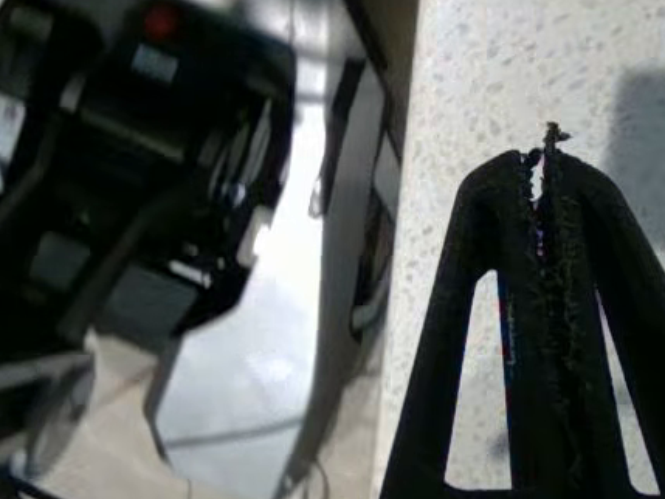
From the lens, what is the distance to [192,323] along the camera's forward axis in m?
1.087

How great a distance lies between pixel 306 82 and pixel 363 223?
0.499 feet

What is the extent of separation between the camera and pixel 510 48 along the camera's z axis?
32.0 centimetres

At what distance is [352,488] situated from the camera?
1.350 m

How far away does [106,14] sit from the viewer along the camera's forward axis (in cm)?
97.3

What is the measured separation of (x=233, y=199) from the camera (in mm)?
1102

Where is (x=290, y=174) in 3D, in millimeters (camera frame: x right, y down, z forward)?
(-39, -73, 971)

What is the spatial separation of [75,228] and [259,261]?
0.616 feet

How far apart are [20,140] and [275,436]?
395mm

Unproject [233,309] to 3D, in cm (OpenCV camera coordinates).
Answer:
(-9.9, 6.0, 103.1)

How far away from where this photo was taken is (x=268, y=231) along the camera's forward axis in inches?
39.20

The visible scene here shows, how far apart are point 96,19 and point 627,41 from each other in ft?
2.475

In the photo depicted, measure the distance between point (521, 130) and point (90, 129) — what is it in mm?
744

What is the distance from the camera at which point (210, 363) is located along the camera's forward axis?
3.465 ft

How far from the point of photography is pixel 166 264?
1.137 metres

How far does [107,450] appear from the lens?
1411 mm

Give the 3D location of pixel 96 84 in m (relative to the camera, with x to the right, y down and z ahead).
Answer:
(-0.227, -0.161, 0.994)
